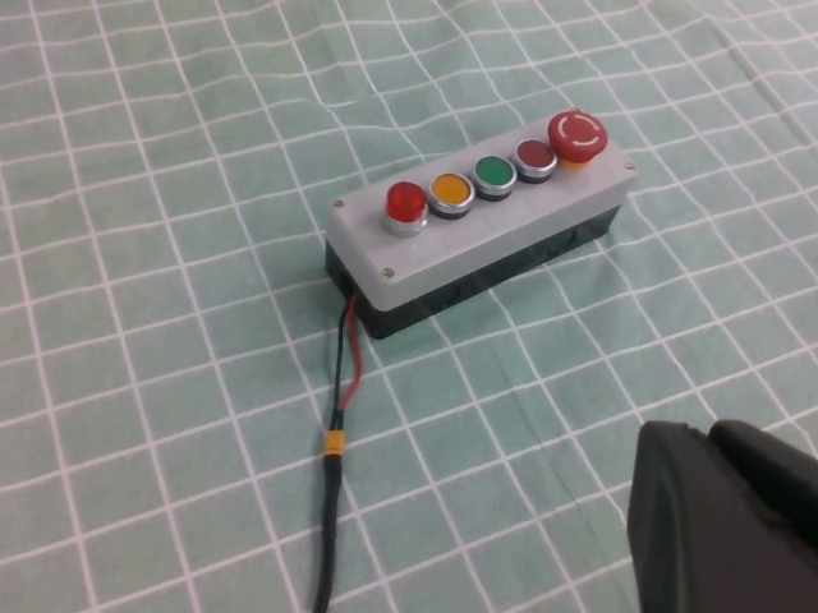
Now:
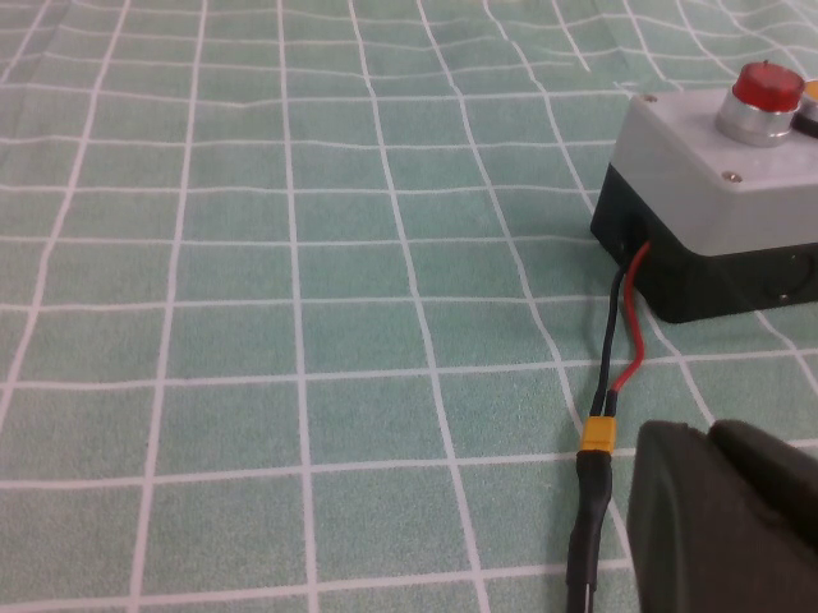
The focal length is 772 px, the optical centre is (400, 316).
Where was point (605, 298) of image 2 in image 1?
[336, 330]
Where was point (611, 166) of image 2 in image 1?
[327, 240]
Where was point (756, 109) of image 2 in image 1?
[399, 222]
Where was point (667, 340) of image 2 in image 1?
[376, 355]
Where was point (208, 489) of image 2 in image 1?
[114, 535]
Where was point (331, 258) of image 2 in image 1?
[150, 341]
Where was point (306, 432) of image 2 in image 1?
[162, 482]
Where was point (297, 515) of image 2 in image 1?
[169, 537]
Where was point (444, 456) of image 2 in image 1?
[248, 476]
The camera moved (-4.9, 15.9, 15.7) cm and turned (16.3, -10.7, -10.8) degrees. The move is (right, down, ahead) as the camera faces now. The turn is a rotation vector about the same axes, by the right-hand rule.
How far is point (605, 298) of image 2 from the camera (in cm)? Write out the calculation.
Same point in image 1: (336, 330)
Lens distortion: small
Corrected for the turn = (336, 330) rotated by (-16.3, 10.7, 10.8) degrees = (458, 557)
Parallax in y = 557 - 298 = 259 px
Pixels from centre = 557 - 316 = 241 px
Depth = (focal length × move down - pixels from centre × move ahead) / parallax = (772 × 15.9 - 241 × 15.7) / 259 = (12274.8 - 3783.7) / 259 = 8491.1 / 259 = 32.8 cm
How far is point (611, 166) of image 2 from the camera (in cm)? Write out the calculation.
Same point in image 1: (327, 240)
Lens distortion: small
Corrected for the turn = (327, 240) rotated by (-16.3, 10.7, 10.8) degrees = (466, 462)
Parallax in y = 462 - 166 = 296 px
Pixels from centre = 462 - 316 = 146 px
Depth = (focal length × move down - pixels from centre × move ahead) / parallax = (772 × 15.9 - 146 × 15.7) / 296 = (12274.8 - 2292.2) / 296 = 9982.6 / 296 = 33.7 cm
